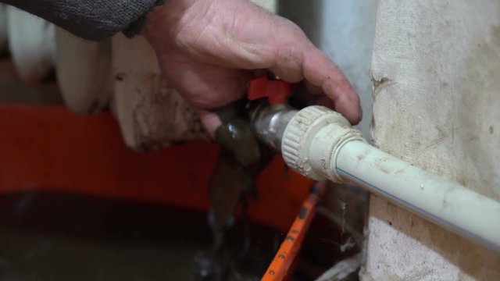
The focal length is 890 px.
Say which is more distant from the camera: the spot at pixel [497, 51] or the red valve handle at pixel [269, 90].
red valve handle at pixel [269, 90]
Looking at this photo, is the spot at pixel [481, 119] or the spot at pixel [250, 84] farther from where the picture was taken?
spot at pixel [250, 84]
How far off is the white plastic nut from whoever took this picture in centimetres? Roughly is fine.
53
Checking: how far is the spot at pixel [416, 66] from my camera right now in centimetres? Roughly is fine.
50
